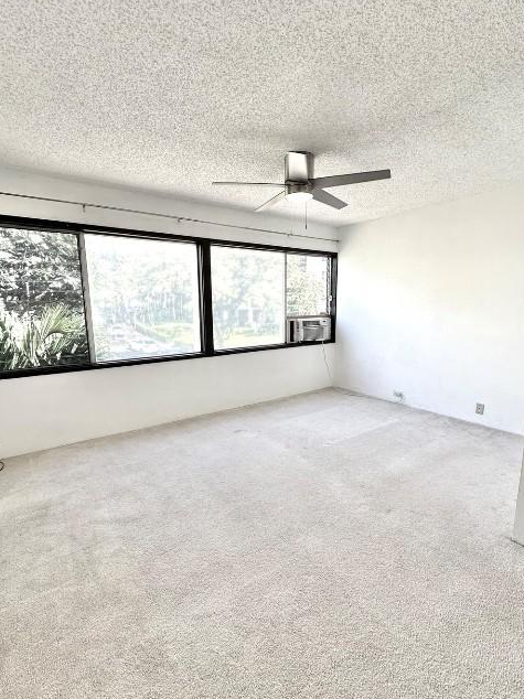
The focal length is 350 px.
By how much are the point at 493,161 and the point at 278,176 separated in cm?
174

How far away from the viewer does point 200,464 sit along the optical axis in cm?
290

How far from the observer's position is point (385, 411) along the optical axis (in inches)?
166

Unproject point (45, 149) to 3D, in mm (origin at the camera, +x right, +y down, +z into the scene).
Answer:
(-1587, -1462, 2590)

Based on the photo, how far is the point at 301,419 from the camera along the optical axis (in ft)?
13.0

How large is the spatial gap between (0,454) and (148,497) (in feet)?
5.33

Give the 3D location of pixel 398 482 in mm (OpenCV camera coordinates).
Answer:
(1025, 1002, 2567)

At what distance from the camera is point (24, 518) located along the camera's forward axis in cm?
220

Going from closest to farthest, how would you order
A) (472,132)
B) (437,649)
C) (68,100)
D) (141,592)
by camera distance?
(437,649)
(141,592)
(68,100)
(472,132)

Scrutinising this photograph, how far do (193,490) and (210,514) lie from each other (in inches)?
13.2

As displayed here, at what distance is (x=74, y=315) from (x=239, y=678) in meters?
3.13

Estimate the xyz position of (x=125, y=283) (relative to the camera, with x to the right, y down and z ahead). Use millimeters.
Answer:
(-1432, -678, 3650)

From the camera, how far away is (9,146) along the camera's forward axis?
8.30 ft

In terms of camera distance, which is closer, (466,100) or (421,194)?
(466,100)

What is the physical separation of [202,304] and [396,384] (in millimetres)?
2722

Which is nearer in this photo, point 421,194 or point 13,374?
point 13,374

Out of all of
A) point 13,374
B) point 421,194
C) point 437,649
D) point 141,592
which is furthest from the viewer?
point 421,194

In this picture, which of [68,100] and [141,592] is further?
[68,100]

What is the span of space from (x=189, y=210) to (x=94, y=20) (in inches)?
98.7

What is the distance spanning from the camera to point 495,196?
3528mm

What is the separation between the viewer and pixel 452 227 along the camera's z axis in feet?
12.7

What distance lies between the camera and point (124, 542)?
195 cm

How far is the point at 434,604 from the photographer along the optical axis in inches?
59.5
